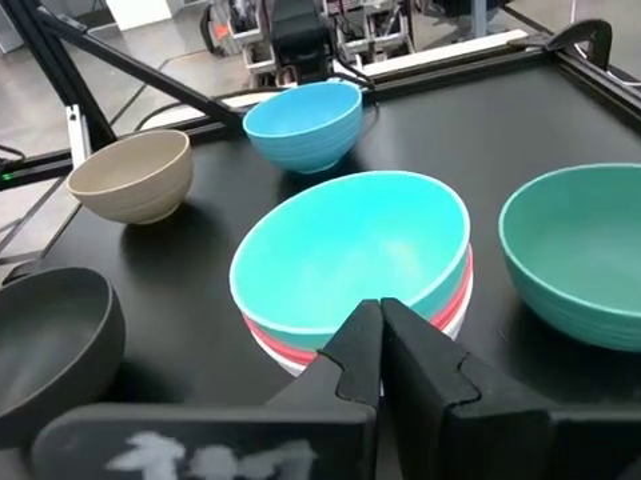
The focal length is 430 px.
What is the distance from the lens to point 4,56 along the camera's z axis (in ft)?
18.136

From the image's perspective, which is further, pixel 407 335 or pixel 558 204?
pixel 558 204

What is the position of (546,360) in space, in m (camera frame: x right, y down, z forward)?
(0.156, 0.083, 0.290)

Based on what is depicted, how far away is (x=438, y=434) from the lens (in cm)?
6.1

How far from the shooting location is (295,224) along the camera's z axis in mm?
335

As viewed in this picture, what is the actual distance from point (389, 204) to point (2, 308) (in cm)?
34.4

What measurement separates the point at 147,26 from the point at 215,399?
6036mm

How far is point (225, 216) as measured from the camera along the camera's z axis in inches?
21.08

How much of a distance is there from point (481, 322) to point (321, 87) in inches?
15.71

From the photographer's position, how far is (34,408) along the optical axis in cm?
27.8

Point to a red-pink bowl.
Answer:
[449, 310]

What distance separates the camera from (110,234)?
0.570 metres

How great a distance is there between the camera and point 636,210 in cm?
31.4

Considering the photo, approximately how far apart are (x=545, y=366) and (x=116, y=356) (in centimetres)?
31.2

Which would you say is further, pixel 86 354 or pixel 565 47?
pixel 565 47

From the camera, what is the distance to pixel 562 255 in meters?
0.334

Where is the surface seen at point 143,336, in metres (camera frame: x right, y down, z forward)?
(-0.164, 0.090, 0.404)

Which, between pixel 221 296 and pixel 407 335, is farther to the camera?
pixel 221 296
